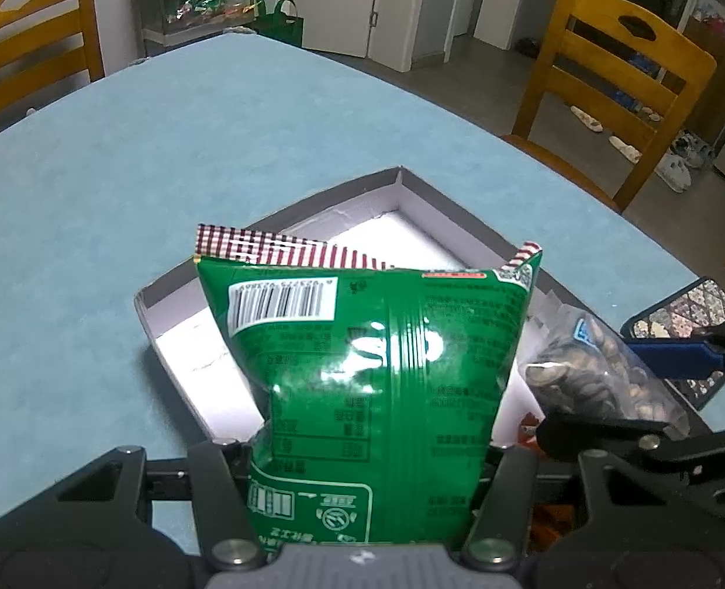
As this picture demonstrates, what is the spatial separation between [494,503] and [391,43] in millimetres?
2824

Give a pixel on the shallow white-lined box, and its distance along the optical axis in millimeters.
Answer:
[400, 182], 284 millimeters

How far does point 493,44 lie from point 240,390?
3843 mm

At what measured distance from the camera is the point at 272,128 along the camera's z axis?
36.6 cm

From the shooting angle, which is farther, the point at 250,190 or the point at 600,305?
the point at 250,190

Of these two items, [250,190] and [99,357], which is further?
[250,190]

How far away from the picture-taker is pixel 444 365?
0.290 ft

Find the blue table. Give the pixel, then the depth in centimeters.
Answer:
[61, 281], 24.1 centimeters

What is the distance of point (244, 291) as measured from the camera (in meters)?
0.103

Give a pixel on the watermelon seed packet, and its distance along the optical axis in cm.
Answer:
[599, 374], 12.8 cm

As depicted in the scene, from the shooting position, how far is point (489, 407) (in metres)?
0.090

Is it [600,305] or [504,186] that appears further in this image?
[504,186]

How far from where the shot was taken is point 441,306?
0.094m

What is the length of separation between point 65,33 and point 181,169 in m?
0.997

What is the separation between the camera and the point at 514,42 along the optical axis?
3.068m

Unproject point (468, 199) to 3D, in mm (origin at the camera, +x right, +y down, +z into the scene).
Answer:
(83, -75, 326)

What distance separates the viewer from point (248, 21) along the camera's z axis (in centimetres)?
119.1

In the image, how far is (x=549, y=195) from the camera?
0.344 meters

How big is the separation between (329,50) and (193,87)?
2.498 meters

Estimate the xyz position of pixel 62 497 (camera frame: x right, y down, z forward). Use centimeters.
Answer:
(-5.9, 3.9, 6.2)

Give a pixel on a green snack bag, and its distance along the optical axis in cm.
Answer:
(371, 374), 8.6 cm
